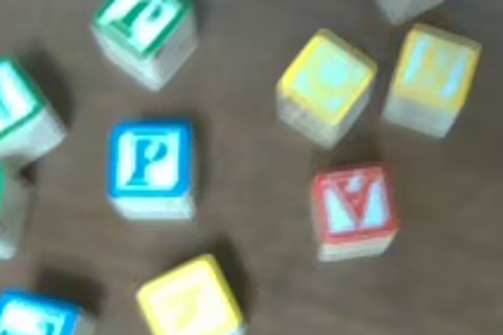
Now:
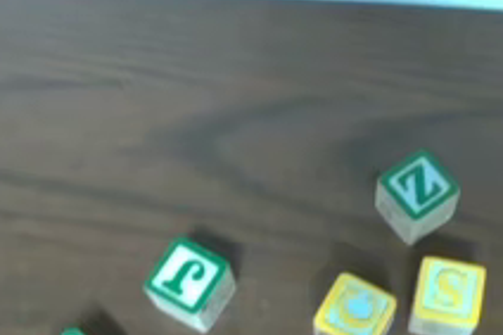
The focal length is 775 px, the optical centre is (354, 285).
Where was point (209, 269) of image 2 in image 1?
[167, 11]
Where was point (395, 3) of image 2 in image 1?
out of view
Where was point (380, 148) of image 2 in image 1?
out of view
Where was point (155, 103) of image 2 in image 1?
out of view
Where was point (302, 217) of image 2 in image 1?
out of view
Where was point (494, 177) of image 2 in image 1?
out of view
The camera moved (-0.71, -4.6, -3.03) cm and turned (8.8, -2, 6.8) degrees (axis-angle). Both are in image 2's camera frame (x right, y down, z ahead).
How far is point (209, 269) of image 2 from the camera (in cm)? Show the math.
Match in image 1: (167, 11)
Lens distortion: small
With the camera's turn undone = (167, 11) rotated by (-8.8, 2, -6.8) degrees = (179, 161)
Disparity in y = 161 − 269 = -108 px
Pixels from centre = 161 − 285 = -124 px
Depth = (focal length × move down − pixels from centre × move ahead) ÷ disparity = (775 × (-4.6) − (-124) × (-3.03)) ÷ (-108) = (-3565 − 375.72) ÷ (-108) = -3940.72 ÷ (-108) = 36.5 cm
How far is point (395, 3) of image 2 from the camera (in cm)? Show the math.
Match in image 1: out of view, so can't triangulate
Depth ≈ 44.7 cm
